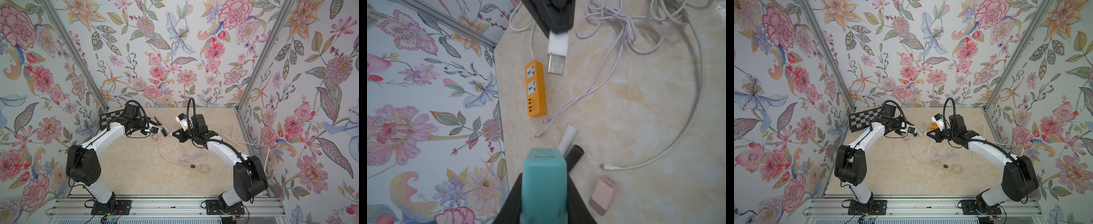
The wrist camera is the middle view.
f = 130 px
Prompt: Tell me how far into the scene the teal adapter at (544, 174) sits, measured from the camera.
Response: Its depth is about 6.8 cm.

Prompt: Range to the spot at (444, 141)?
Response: Looks like 38.5 cm.

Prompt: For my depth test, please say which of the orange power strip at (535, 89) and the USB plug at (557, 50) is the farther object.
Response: That would be the orange power strip.

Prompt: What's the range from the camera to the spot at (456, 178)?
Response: About 36.7 cm.

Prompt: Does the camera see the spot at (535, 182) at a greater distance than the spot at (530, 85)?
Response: no

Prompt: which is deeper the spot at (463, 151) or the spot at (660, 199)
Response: The spot at (463, 151) is farther.

